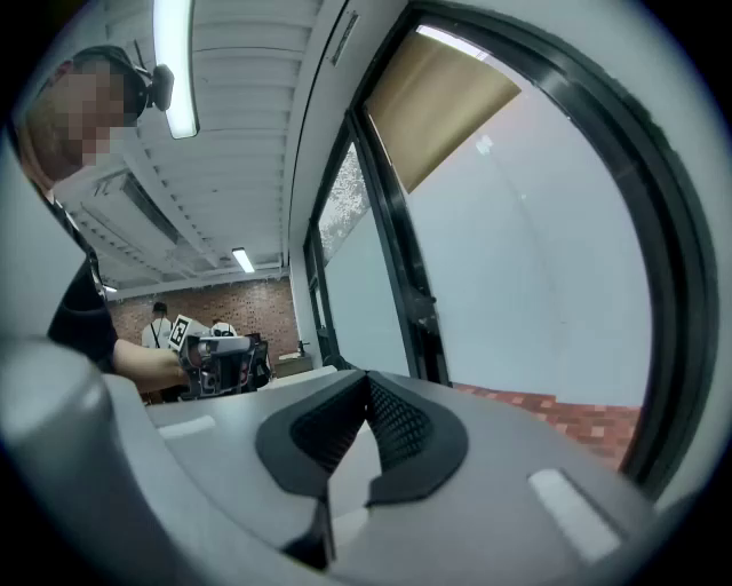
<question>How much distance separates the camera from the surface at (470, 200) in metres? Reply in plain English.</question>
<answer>The camera is 0.47 m from the surface at (470, 200).</answer>
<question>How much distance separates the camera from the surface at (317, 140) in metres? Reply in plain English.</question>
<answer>The camera is 1.23 m from the surface at (317, 140).</answer>
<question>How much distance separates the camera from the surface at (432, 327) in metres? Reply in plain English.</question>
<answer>The camera is 0.69 m from the surface at (432, 327).</answer>
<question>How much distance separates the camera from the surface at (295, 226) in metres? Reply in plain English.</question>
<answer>The camera is 2.50 m from the surface at (295, 226).</answer>
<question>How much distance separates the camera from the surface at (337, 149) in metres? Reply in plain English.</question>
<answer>The camera is 1.28 m from the surface at (337, 149).</answer>
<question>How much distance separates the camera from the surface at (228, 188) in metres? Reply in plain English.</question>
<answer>The camera is 1.59 m from the surface at (228, 188).</answer>
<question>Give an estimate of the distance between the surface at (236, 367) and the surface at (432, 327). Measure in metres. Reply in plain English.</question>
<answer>Around 0.67 m, point to point.</answer>
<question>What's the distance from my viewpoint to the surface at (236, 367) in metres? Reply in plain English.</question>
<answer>About 0.27 m from the camera.</answer>
